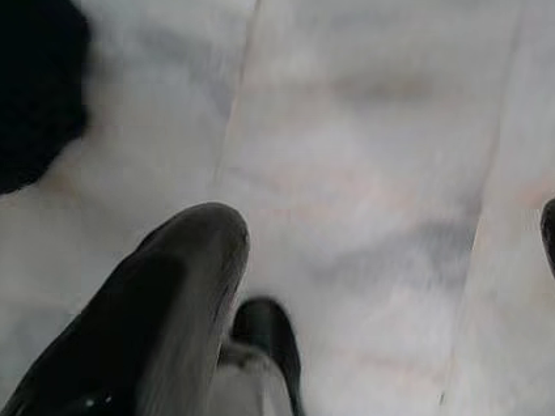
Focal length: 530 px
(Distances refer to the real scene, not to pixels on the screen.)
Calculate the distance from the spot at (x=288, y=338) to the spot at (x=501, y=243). Approx. 28.5 cm.
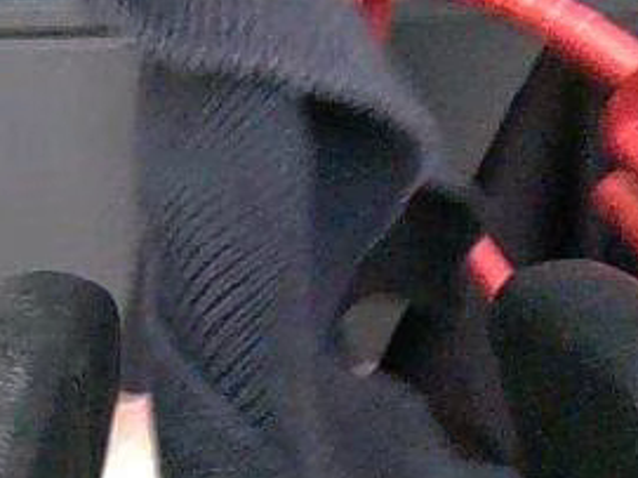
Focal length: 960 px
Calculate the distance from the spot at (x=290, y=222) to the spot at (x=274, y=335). Approx. 1.1 cm.
